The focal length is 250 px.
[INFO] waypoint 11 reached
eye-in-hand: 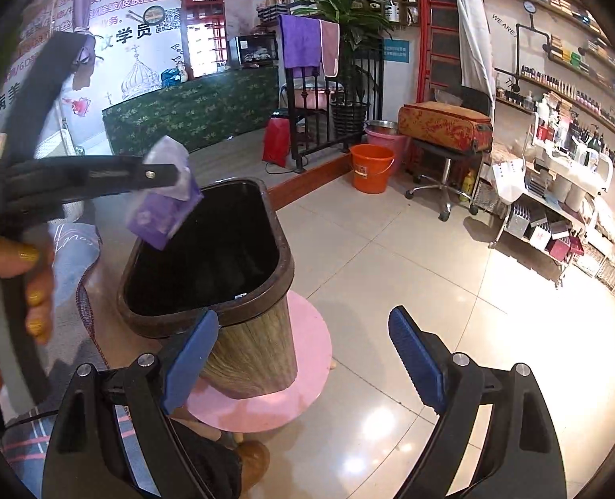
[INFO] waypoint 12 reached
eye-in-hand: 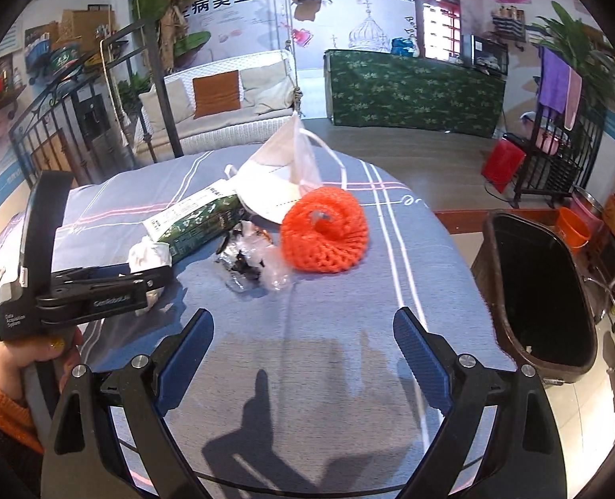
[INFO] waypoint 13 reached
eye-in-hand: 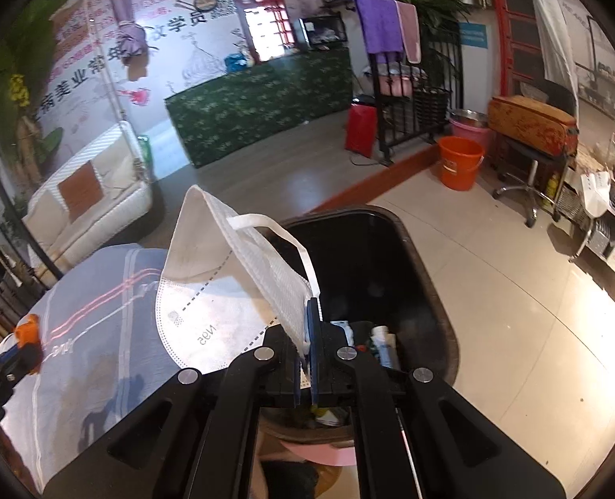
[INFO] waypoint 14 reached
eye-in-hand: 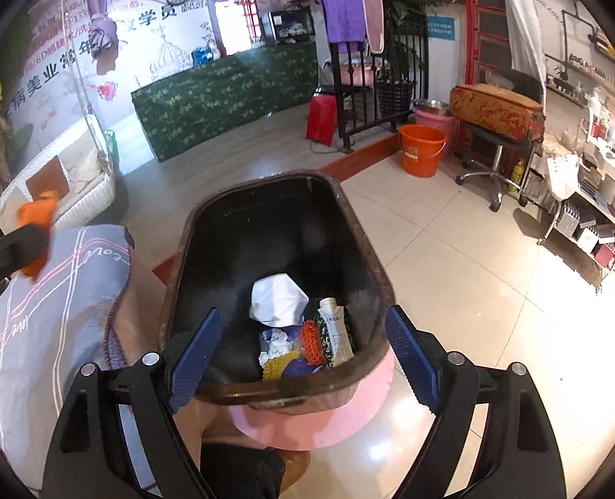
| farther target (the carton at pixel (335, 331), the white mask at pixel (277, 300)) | The white mask. |
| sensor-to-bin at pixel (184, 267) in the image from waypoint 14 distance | 24.3 cm. |
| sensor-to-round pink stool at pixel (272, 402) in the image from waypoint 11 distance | 39.5 cm. |
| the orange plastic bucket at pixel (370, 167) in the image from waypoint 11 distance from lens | 139.5 cm. |
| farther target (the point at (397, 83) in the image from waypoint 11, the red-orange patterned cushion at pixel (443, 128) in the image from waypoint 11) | The point at (397, 83) in the image from waypoint 11. |
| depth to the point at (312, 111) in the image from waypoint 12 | 226.1 cm. |
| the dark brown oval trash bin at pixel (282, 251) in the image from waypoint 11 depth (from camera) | 24.9 cm. |
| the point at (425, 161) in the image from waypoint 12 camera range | 144.9 cm. |
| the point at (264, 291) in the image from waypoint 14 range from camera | 45.7 cm. |
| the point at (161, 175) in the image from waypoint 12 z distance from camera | 42.3 cm. |
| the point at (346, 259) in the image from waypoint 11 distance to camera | 109.0 cm. |
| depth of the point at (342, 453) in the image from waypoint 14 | 51.3 cm. |
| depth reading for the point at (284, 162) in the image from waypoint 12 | 28.4 cm. |
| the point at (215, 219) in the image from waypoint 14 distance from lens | 34.7 cm. |
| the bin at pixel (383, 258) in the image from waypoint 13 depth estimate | 37.0 cm. |
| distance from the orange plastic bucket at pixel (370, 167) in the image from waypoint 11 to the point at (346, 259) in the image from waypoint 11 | 65.1 cm. |
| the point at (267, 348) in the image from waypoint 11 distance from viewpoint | 27.8 cm. |
